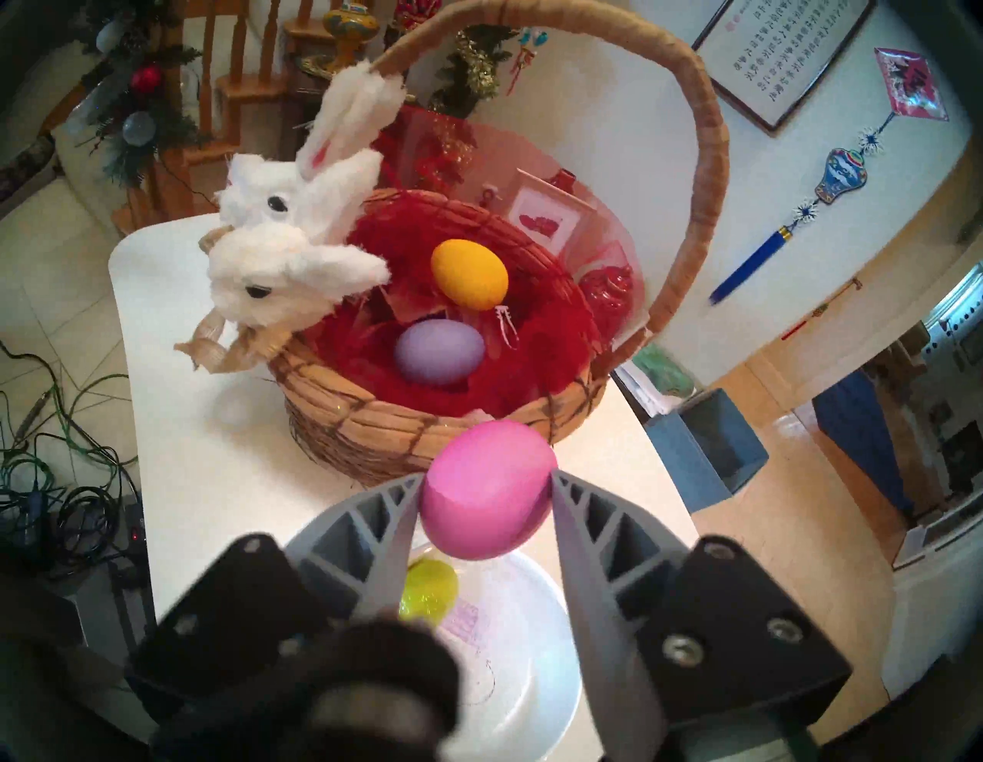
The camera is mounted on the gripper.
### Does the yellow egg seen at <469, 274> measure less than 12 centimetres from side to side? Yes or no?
yes

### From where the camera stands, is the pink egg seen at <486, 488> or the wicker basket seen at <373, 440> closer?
the pink egg

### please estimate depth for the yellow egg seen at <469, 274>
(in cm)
22.8 centimetres

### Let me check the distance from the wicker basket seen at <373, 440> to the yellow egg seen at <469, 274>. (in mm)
117 millimetres

